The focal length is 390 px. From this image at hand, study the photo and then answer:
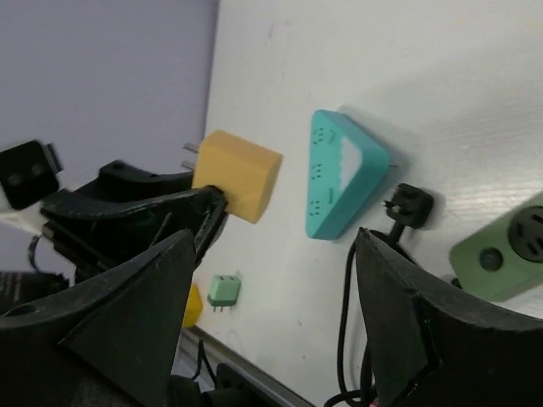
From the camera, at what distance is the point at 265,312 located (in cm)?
56.8

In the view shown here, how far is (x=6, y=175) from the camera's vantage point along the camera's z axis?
0.873 feet

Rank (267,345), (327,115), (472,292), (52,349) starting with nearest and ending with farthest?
(52,349)
(472,292)
(327,115)
(267,345)

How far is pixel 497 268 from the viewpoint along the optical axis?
26.4cm

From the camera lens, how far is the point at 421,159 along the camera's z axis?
363mm

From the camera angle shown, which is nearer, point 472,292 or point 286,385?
point 472,292

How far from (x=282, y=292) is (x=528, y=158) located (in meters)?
0.347

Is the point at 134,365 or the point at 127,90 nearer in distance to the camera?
the point at 134,365

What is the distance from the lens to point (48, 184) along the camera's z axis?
28.9 centimetres

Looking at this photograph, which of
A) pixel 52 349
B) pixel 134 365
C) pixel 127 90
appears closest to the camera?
pixel 52 349

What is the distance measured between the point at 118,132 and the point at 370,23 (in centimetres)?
53.2

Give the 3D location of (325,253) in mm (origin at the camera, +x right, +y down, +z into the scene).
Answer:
(65, 59, 469)

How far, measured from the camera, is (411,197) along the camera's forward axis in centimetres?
34.5

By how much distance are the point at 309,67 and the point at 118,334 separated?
1.667 feet

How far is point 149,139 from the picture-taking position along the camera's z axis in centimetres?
80.1

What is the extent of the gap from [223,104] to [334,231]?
449 mm

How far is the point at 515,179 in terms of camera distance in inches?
11.31

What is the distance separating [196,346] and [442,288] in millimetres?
738

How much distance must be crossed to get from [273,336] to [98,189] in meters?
0.351

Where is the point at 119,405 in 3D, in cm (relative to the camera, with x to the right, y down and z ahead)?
(-3.4, 4.5, 9.0)

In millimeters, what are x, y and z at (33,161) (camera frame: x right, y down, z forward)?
(-168, -30, 281)

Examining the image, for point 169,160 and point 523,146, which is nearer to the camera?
point 523,146

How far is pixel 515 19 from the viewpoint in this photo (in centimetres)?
29.8
